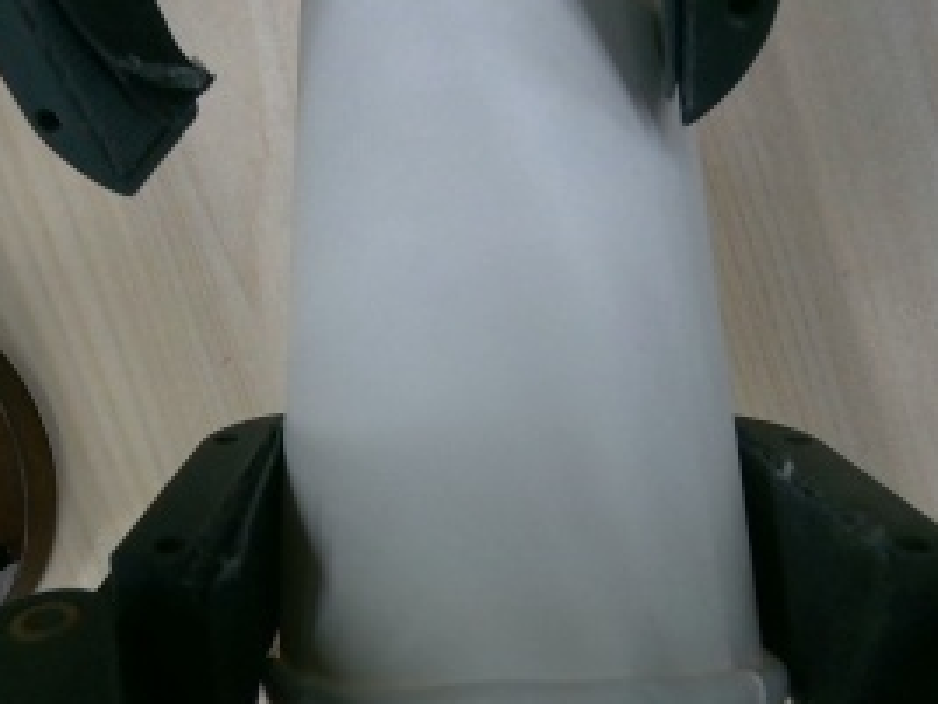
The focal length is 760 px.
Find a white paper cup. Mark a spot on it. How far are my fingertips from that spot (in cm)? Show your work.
Where the fingertips would meet: pixel (505, 464), depth ~ 11.4 cm
White paper cup: pixel (512, 376), depth ~ 6.5 cm
Ahead = object depth - fingertip depth = 6.5 - 11.4 = -4.9 cm
Right of the fingertips ~ -0.3 cm
Down from the fingertips ~ -1.1 cm
Total distance = sqrt(ahead**2 + right**2 + down**2) = sqrt((-4.9)**2 + (-0.3)**2 + (-1.1)**2) = 5.0 cm
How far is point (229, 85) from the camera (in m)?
0.181
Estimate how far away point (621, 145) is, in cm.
7.2
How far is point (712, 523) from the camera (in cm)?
6.7
